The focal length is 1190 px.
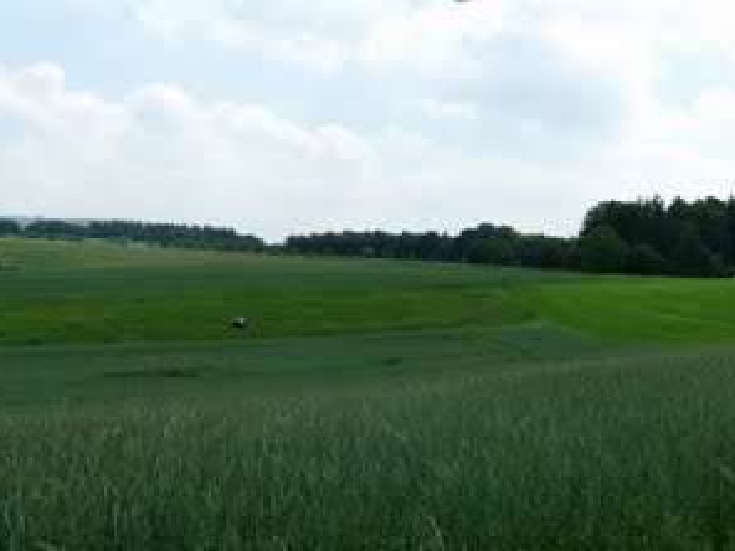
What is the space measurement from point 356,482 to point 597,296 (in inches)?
2021

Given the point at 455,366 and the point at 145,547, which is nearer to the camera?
the point at 145,547

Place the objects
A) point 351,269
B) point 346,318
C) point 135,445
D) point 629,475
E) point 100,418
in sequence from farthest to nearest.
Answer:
1. point 351,269
2. point 346,318
3. point 100,418
4. point 135,445
5. point 629,475

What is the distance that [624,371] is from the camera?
15.1 meters

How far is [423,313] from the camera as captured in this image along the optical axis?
156 ft

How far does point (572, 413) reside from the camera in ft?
29.3

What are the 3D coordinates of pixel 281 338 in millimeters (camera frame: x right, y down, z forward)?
(-2577, 2081, 40628)

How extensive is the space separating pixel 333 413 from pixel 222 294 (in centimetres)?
4383

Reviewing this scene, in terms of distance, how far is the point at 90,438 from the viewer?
8.47 meters

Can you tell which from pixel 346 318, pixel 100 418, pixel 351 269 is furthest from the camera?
pixel 351 269

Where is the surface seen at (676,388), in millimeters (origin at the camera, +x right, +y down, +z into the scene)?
(2941, 1081, 11025)

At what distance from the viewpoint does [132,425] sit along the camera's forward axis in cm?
967

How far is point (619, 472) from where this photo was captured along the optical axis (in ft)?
20.5

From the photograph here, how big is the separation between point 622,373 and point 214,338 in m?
27.9

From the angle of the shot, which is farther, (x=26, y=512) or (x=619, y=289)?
(x=619, y=289)

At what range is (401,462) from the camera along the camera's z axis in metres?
6.37

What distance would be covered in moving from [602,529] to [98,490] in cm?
234

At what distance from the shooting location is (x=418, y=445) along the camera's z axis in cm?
710

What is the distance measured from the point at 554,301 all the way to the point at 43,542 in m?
49.8

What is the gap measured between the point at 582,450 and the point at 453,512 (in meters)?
1.41

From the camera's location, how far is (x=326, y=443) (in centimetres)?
734

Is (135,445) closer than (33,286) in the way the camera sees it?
Yes

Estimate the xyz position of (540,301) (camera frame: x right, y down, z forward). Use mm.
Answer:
(7906, 1186, 53701)
